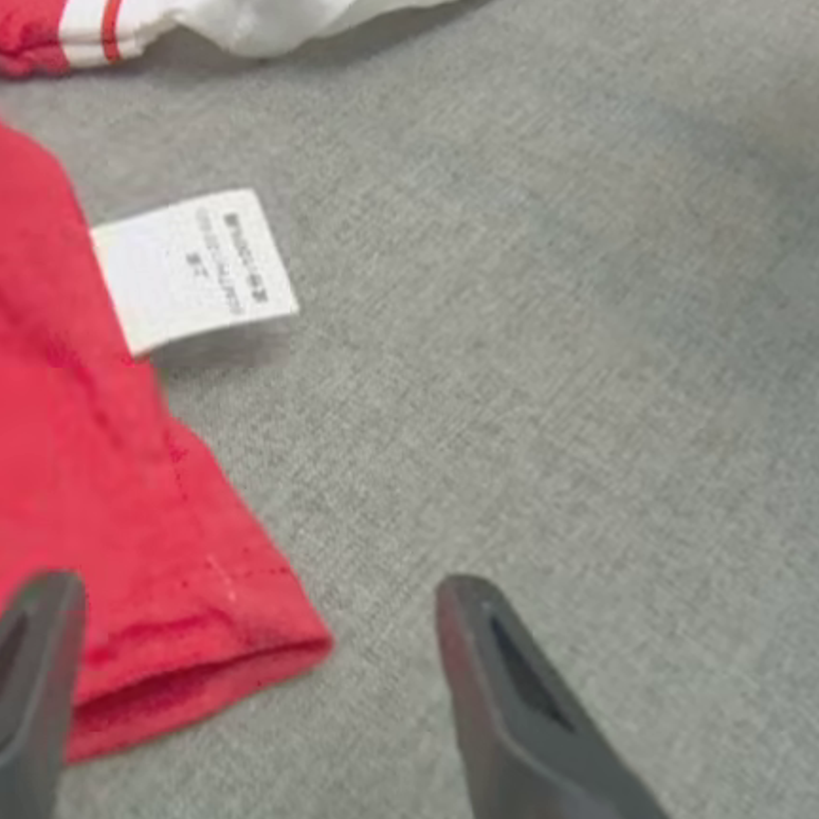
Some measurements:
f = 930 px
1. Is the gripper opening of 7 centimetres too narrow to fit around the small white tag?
Nope.
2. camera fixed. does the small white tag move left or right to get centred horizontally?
right
